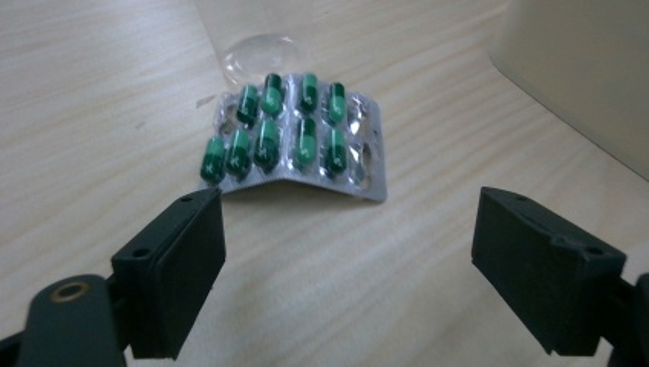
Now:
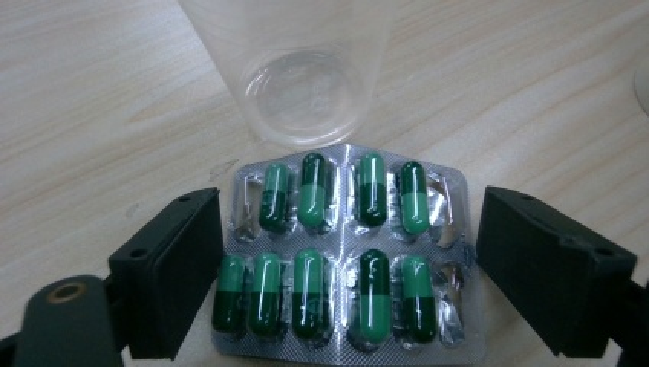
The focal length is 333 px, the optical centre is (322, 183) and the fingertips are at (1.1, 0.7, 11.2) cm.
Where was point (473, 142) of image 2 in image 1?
[380, 83]
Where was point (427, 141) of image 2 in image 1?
[349, 83]
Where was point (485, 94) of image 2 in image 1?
[391, 56]
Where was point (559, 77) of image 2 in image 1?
[441, 47]
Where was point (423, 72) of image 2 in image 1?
[349, 45]
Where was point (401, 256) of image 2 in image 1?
[326, 125]
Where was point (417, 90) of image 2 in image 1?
[344, 55]
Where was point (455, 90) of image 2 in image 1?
[370, 55]
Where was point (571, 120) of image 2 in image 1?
[446, 70]
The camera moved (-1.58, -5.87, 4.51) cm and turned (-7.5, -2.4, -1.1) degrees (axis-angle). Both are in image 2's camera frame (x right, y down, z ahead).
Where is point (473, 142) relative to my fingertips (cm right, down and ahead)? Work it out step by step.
Match in image 1: (380, 83)
Lens distortion: small
Without the rotation = (380, 83) rotated by (7.5, 2.4, 1.1) degrees = (400, 33)
Parallax in y = 33 - 142 = -109 px
Pixels from centre = 33 - 183 = -150 px
Depth = (focal length * move down - pixels from centre * move ahead) / parallax = (333 * (-5.87) - (-150) * 4.51) / (-109) = (-1954.71 - (-676.5)) / (-109) = -1278.21 / (-109) = 11.7 cm
Right of the camera = (x - centre x) * depth / focal length = (473 - 322) * 11.7 / 333 = 5.3 cm
Down from the camera = (y - centre y) * depth / focal length = (142 - 183) * 11.7 / 333 = -1.4 cm
From the fingertips = (right, down, depth) - fingertips = (5.3, -1.4, 11.7) - (1.1, 0.7, 11.2) = (4.2, -2.1, 0.5) cm
Between the fingers? no
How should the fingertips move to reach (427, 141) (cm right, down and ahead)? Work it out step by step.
Match in image 1: (349, 83)
Lens distortion: small
Without the rotation = (349, 83) rotated by (7.5, 2.4, 1.1) degrees = (367, 33)
Parallax in y = 33 - 141 = -108 px
Pixels from centre = 33 - 183 = -150 px
Depth = (focal length * move down - pixels from centre * move ahead) / parallax = (333 * (-5.87) - (-150) * 4.51) / (-108) = (-1954.71 - (-676.5)) / (-108) = -1278.21 / (-108) = 11.8 cm
Right of the camera = (x - centre x) * depth / focal length = (427 - 322) * 11.8 / 333 = 3.7 cm
Down from the camera = (y - centre y) * depth / focal length = (141 - 183) * 11.8 / 333 = -1.5 cm
From the fingertips = (right, down, depth) - fingertips = (3.7, -1.5, 11.8) - (1.1, 0.7, 11.2) = (2.6, -2.2, 0.6) cm
Between the fingers? no
